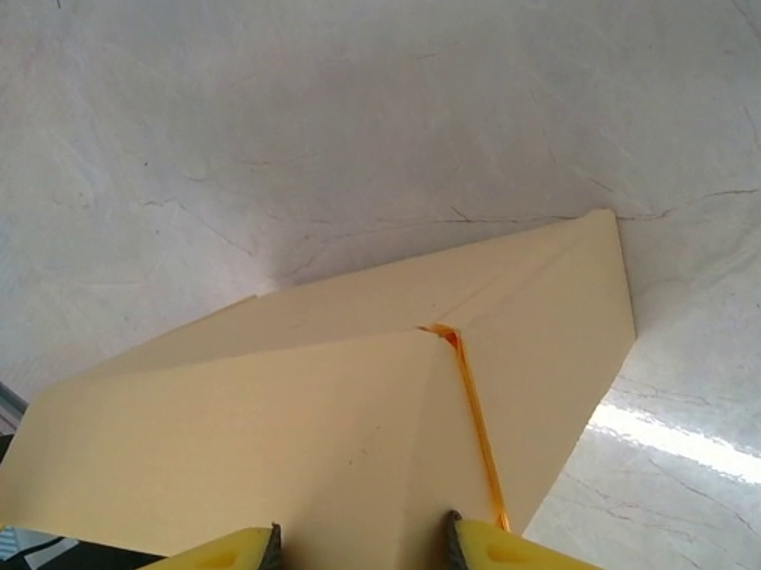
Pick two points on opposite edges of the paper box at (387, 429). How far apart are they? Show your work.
Physical size ≈ 16.9 cm
Opposite edges: (11, 524), (615, 372)
Size in pixels = √((615 - 11)² + (524 - 372)²) = 623 px
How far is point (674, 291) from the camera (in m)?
0.164
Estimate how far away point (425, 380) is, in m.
0.097
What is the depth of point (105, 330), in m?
0.396
